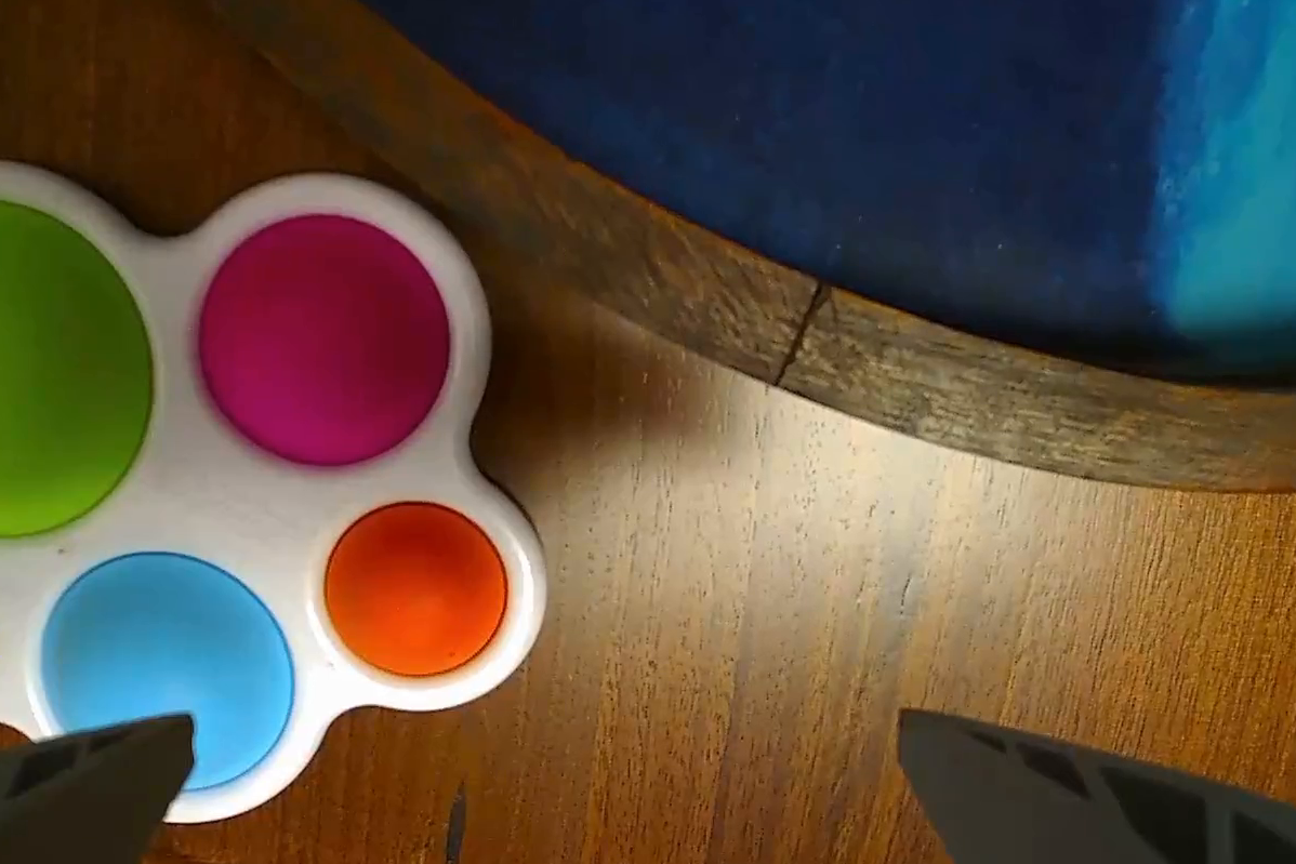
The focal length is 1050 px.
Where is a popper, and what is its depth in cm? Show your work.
Location: (154, 491)
Edge pixels: (139, 229), (224, 820)
Size in pixels = √((224 - 139)² + (820 - 229)²) = 597 px
Real size ≈ 11.1 cm
Depth = focal length × real size / size in pixels = 1050 × 11.1 / 597 = 19.5 cm
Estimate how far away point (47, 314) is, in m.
0.178
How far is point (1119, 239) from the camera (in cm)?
17.2
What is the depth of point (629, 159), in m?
0.169
